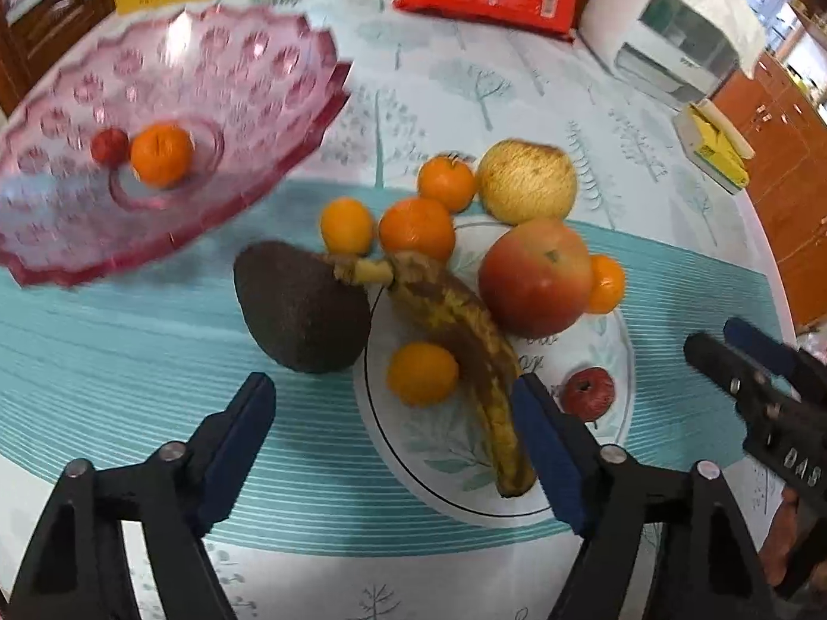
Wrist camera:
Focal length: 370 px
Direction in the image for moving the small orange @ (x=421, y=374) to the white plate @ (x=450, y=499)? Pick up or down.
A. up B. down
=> B. down
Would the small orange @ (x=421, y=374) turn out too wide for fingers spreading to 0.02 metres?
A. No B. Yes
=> B. Yes
